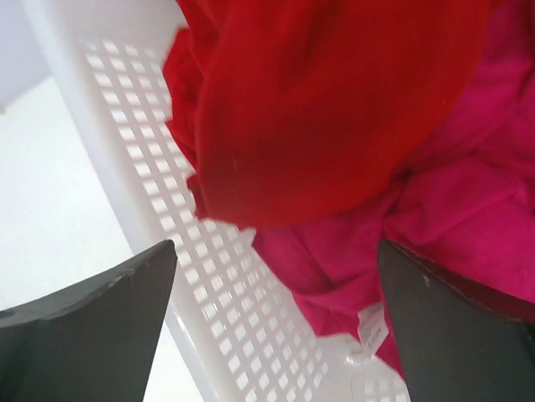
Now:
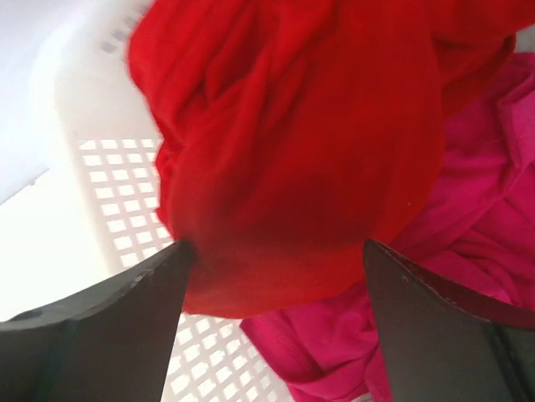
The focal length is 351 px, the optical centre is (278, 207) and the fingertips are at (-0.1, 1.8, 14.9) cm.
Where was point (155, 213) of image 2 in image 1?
[165, 126]
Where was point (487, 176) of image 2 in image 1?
[508, 83]
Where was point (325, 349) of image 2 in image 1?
[337, 262]
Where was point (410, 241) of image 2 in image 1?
[427, 152]
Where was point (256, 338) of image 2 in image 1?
[268, 256]
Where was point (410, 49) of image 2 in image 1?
out of view
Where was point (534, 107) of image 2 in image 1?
out of view
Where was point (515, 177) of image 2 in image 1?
out of view
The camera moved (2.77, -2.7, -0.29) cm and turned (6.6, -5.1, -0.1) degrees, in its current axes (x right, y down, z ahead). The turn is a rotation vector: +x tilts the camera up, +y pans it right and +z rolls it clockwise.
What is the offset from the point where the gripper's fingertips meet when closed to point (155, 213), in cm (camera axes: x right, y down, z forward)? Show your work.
Same point in image 1: (165, 126)
Lens distortion: small
With the camera's turn undone = (165, 126) rotated by (-6.6, 5.1, 0.1) degrees = (201, 169)
Disparity in x = 201 − 155 = 46 px
Pixels from centre = 201 − 278 = -77 px
Depth = (focal length × move right − pixels from centre × move ahead) / disparity = (351 × 2.77 − (-77) × (-0.29)) / 46 = (972.27 − 22.33) / 46 = 949.94 / 46 = 20.7 cm
Right of the camera = (x − centre x) × depth / focal length = (155 − 278) × 20.7 / 351 = -7.3 cm
Down from the camera = (y − centre y) × depth / focal length = (213 − 207) × 20.7 / 351 = 0.4 cm
Offset = (right, down, depth) − fingertips = (-7.3, 0.4, 20.7) − (-0.1, 1.8, 14.9) = (-7.2, -1.4, 5.8) cm
Would closing now pinch that exact spot? no
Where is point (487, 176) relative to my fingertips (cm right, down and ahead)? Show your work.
Same point in image 1: (508, 83)
Lens distortion: small
With the camera's turn undone = (508, 83) rotated by (-6.6, 5.1, 0.1) degrees = (547, 121)
Disparity in x = 547 − 487 = 60 px
Pixels from centre = 547 − 278 = 269 px
Depth = (focal length × move right − pixels from centre × move ahead) / disparity = (351 × 2.77 − 269 × (-0.29)) / 60 = (972.27 − (-78.01)) / 60 = 1050.28 / 60 = 17.5 cm
Right of the camera ≈ 10.6 cm
Down from the camera ≈ -1.6 cm
Offset = (right, down, depth) − fingertips = (10.6, -1.6, 17.5) − (-0.1, 1.8, 14.9) = (10.7, -3.4, 2.6) cm
Would closing now pinch that exact spot? no
